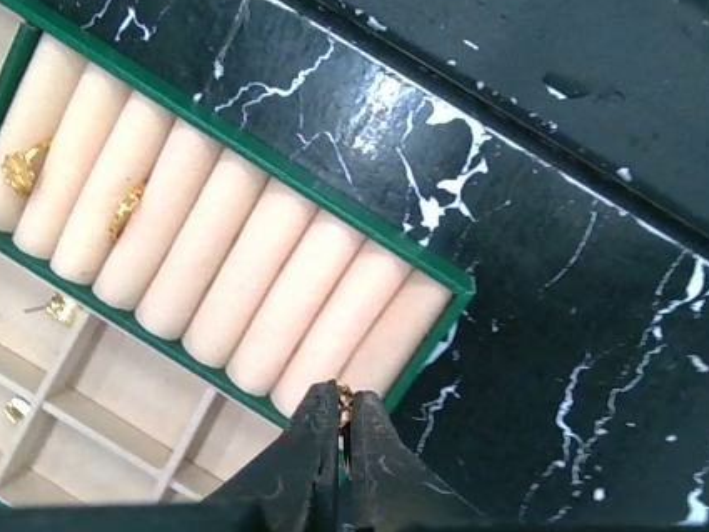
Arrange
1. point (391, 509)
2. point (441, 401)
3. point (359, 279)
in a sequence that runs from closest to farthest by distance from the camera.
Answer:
point (391, 509), point (359, 279), point (441, 401)

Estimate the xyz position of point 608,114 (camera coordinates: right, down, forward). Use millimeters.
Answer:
(73, -43, 190)

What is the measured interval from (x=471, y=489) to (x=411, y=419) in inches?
1.31

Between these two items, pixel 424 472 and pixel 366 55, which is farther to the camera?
pixel 366 55

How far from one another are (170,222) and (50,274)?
4.2cm

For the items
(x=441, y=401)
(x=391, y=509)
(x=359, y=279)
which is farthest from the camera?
(x=441, y=401)

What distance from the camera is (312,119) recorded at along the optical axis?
205mm

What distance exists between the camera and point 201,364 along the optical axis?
0.664 feet

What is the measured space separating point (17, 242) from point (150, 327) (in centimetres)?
5.0

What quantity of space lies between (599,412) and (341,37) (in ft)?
0.468

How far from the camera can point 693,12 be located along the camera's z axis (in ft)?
0.596

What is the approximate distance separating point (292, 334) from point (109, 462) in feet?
0.304

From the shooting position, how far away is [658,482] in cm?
20.8

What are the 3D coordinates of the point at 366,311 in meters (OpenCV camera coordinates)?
(0.003, 0.014, 0.194)

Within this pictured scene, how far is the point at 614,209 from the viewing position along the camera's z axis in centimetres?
19.6

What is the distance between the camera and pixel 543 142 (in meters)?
0.195

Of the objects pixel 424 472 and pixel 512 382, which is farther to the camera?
pixel 512 382

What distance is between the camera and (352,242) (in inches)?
7.52

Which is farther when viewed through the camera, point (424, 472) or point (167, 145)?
point (167, 145)

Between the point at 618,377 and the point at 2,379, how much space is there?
0.203 m

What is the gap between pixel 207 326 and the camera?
0.661ft

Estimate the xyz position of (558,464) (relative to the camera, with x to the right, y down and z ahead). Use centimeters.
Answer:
(6.8, 6.7, 21.2)

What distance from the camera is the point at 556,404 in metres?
0.209
